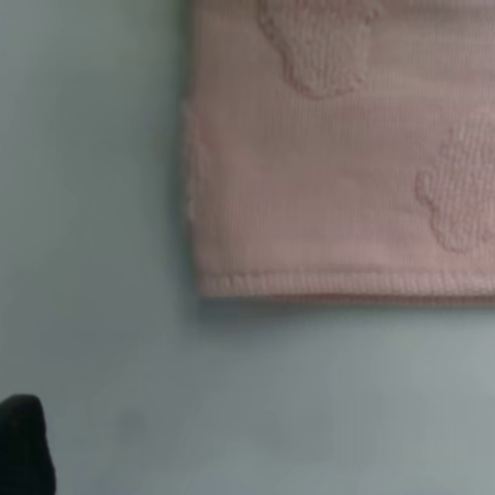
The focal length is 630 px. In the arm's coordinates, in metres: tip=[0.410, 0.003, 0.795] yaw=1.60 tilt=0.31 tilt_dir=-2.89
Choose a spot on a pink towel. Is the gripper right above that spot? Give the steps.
Pink towel: pixel (391, 150)
Going straight down, the gripper lands at: (289, 332)
Gap right in the picture ≈ 0.028 m
Gap up in the picture ≈ 0.052 m
Picture right, in the arm's axes = (cos(yaw), sin(yaw)) = (cos(1.60), sin(1.60)) = (-0.029, 1.000)
Picture up, in the arm's axes = (-sin(yaw), cos(yaw)) = (-1.000, -0.029)
Move = gap right × picture right + gap up × picture up = 0.028 × (-0.029, 1.000) + 0.052 × (-1.000, -0.029) = (-0.053, 0.026) m
Target = tip + move = (0.410, 0.003) + (-0.053, 0.026) = (0.357, 0.029) m
Length of the move = √((-0.053)² + 0.026²) = 0.059 m
Lined up (within 0.02 m)? 0.059 ≥ 0.02, so no
